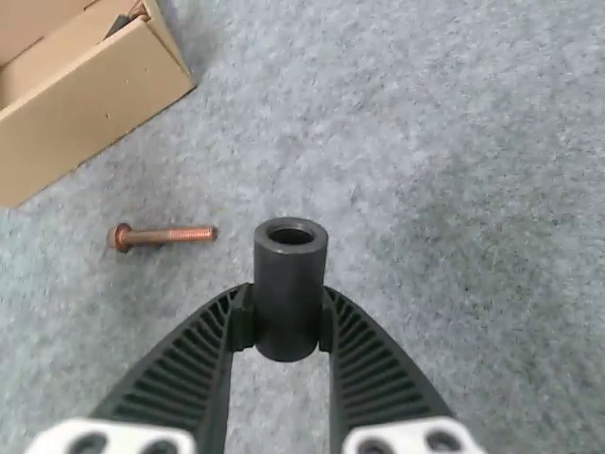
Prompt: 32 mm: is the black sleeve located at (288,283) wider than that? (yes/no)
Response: no

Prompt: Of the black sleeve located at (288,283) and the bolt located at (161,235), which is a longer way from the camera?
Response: the bolt

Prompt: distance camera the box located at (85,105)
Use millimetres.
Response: Looks like 306 mm.

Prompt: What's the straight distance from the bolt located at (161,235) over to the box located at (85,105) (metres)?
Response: Approximately 0.114 m.

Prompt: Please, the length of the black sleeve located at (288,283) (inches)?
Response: 1.7 in or so.

